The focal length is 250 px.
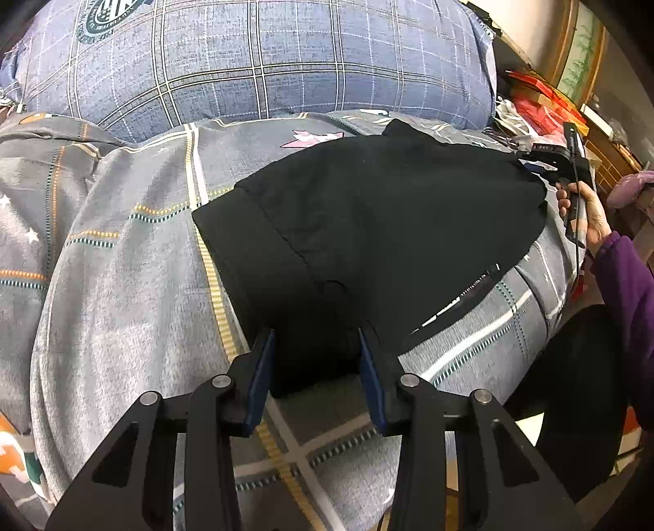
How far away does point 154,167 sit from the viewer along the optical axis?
219mm

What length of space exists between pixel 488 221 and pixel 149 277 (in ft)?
0.81

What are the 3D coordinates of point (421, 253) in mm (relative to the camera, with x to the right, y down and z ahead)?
(61, -8, 135)

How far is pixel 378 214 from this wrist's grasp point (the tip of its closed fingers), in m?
0.07

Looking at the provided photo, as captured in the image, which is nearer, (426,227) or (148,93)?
(426,227)

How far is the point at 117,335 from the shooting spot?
0.373 feet

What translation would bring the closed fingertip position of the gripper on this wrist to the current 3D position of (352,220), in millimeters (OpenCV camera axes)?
(20, -60, 1)

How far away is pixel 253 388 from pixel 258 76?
42.9 centimetres

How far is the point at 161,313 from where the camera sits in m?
0.13

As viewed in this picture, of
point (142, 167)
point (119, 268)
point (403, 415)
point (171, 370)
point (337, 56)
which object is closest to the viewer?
point (403, 415)

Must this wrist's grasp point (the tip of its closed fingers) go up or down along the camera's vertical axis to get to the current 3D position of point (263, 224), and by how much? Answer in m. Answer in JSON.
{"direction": "up", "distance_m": 0.058}

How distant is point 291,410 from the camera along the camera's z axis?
11.5 centimetres

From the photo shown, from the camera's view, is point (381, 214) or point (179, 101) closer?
point (381, 214)

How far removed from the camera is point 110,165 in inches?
8.37

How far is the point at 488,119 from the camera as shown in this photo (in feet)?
1.91

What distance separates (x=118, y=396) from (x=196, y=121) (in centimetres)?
39.2

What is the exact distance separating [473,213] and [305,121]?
0.29 metres

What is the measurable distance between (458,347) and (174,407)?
0.17 meters

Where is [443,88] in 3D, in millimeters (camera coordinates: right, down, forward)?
(321, -451, 453)

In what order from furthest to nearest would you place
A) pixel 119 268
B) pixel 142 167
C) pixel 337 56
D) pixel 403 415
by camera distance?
1. pixel 337 56
2. pixel 142 167
3. pixel 119 268
4. pixel 403 415

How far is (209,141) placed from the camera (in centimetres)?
25.8

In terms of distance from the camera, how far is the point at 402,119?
16.56 inches

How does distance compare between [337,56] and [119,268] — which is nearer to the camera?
[119,268]

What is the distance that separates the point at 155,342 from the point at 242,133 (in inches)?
10.74

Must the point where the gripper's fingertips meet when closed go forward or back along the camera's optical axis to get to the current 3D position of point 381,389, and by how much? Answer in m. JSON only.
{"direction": "back", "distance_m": 0.059}

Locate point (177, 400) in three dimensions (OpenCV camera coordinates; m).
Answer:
(-0.045, 0.043, 0.065)

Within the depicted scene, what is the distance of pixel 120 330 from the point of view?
0.12m
